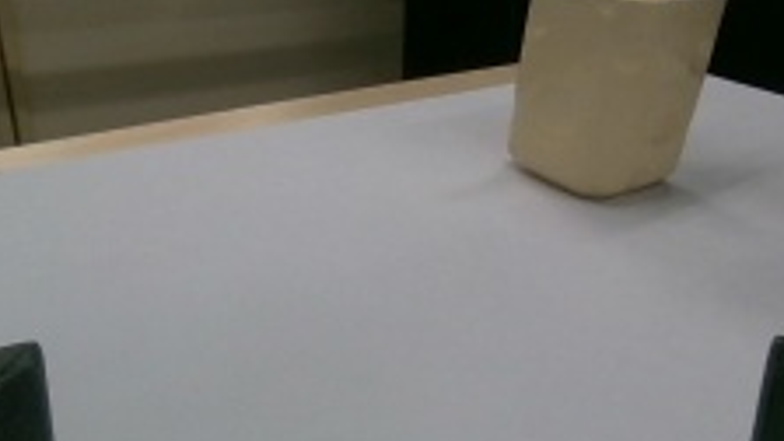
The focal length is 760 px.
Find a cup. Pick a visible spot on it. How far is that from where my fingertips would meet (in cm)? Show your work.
Where the fingertips would meet: at (391, 373), depth ≈ 11.4 cm
Cup: at (617, 47), depth ≈ 37.9 cm
Forward = object depth − fingertip depth = 37.9 − 11.4 = 26.5 cm
Right of the fingertips ≈ 13.6 cm
Down from the fingertips ≈ -14.6 cm
Straight-line distance = √(forward² + right² + down²) = √(26.5² + 13.6² + (-14.6)²) = 33.2 cm
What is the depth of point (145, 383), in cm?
27.4
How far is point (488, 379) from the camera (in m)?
0.284
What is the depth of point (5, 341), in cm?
29.2
